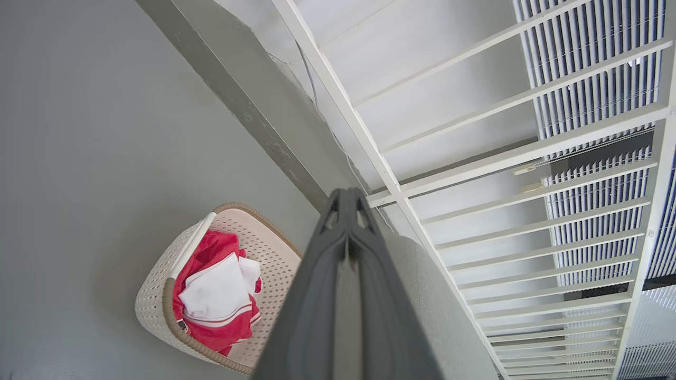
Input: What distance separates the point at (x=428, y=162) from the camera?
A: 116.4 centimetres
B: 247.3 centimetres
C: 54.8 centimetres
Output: A
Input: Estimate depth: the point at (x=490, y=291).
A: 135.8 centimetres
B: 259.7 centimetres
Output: A
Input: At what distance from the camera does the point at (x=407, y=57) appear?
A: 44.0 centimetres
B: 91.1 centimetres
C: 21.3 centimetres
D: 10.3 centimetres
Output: B
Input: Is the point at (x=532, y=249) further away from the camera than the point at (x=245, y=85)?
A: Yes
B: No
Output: A
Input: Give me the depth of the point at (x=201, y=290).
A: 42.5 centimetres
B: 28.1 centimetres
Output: A
